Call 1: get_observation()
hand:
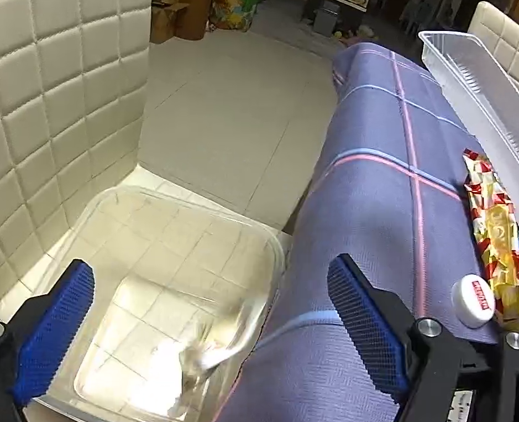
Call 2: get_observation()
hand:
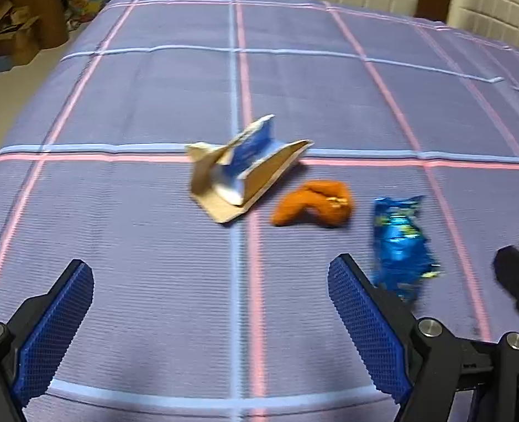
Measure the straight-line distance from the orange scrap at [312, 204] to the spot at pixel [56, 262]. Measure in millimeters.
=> Roughly 161 mm
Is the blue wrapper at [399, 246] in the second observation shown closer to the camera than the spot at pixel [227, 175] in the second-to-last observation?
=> Yes
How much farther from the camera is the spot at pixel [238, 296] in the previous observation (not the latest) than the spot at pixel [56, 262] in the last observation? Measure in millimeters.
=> 300 mm
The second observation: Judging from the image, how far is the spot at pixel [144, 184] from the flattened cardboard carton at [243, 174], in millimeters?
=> Roughly 71 mm
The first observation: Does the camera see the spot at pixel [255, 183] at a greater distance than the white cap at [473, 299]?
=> Yes
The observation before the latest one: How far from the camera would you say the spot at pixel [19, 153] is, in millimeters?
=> Roughly 309 mm
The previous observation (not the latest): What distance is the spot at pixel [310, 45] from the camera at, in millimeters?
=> Roughly 2643 mm
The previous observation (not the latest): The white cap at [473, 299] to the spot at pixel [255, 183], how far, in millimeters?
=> Roughly 1205 mm
